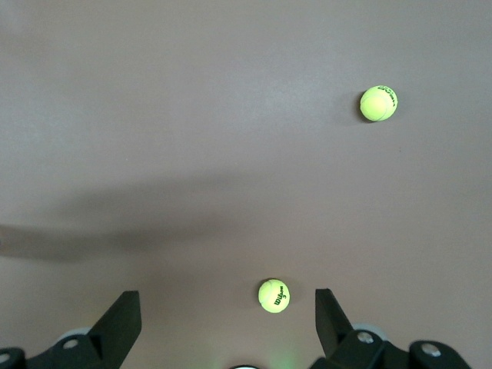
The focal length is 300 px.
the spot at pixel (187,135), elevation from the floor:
0.000m.
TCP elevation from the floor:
0.475m.
